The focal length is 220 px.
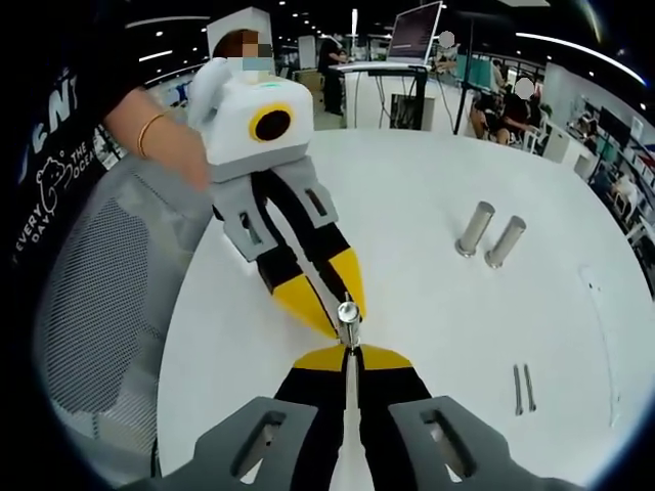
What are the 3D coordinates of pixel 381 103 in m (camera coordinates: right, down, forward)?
(0.355, -1.313, 1.610)

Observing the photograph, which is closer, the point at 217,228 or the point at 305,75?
the point at 217,228

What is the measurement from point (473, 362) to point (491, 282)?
9.3cm

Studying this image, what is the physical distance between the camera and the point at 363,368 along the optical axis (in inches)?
3.35

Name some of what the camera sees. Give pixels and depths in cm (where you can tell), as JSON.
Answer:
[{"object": "held metal pin", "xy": [348, 311], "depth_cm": 12.4}, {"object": "thin cotter pin", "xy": [351, 353]}]

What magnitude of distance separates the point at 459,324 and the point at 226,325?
0.22 metres

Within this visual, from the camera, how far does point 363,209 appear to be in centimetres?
27.3

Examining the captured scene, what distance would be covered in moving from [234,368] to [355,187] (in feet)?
0.89

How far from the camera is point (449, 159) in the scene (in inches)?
14.64

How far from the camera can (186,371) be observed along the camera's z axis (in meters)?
0.14

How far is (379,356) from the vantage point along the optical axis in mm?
93

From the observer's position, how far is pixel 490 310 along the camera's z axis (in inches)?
6.87

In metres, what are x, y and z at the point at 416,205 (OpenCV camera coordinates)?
(0.100, -0.061, 0.277)

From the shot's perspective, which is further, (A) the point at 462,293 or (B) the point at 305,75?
(B) the point at 305,75

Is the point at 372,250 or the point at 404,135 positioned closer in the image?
the point at 372,250

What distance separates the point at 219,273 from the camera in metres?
0.22

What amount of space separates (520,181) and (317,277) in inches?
18.29

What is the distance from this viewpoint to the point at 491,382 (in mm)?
130
